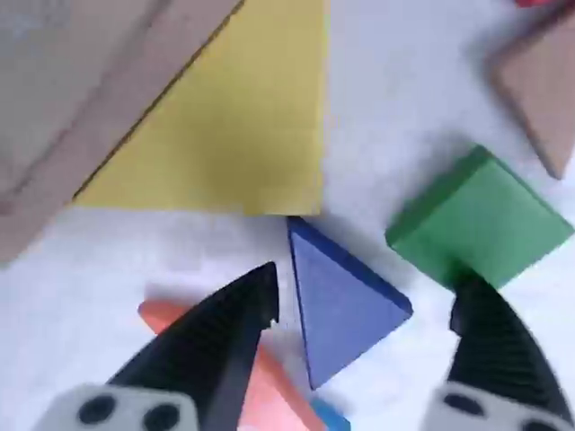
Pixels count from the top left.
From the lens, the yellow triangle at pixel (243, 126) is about 9.9 centimetres away.
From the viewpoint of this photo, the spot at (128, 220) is 11.6 centimetres away.
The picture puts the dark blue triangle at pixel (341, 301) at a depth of 11.8 centimetres.
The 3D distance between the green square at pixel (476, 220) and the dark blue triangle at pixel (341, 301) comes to 4.3 centimetres.
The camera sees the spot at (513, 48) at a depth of 9.1 centimetres.
